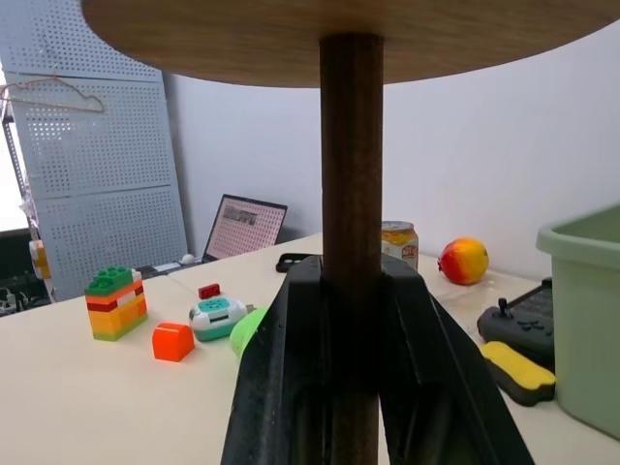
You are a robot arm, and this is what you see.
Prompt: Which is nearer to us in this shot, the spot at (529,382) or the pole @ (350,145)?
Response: The pole @ (350,145).

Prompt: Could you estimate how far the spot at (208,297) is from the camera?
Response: 0.597m.

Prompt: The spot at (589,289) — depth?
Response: 0.277m.

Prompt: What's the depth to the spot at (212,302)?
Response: 0.490m.

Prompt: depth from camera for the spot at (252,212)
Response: 1.151m.

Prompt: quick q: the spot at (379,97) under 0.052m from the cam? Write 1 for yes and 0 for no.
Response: 0

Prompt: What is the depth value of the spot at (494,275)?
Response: 0.622m.

